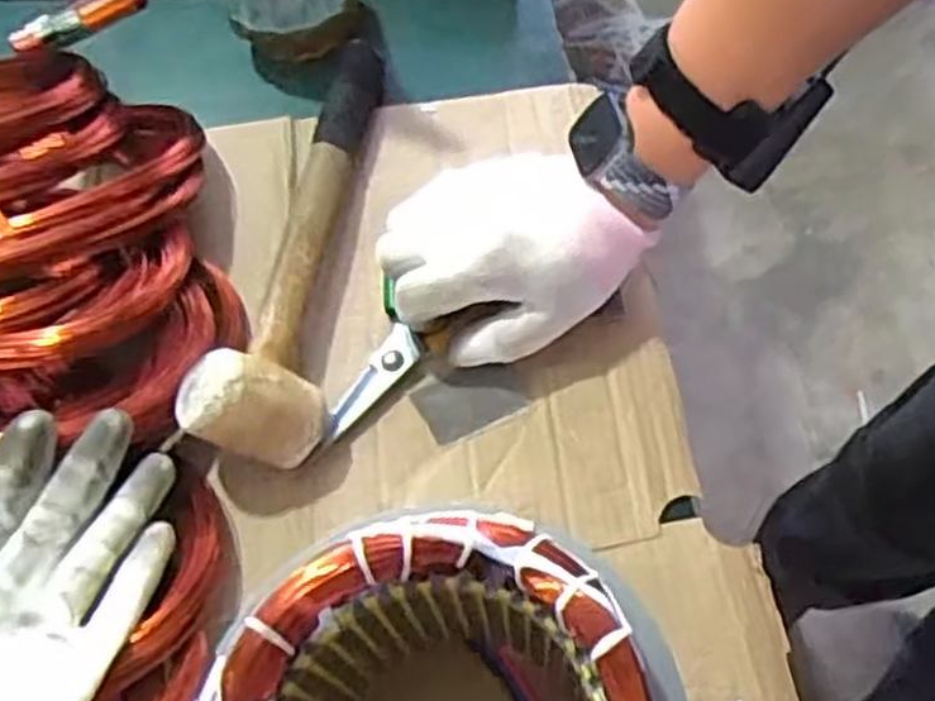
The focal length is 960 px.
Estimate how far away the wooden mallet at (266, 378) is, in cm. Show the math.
Edges: (381, 50), (190, 440)
Real size ~ 22.9 cm
Size in the image = sqrt((381 - 190)**2 + (440 - 50)**2) = 434 px
Distance from the camera = focal length * real size / size in the image = 960 * 22.9 / 434 = 50.7 cm
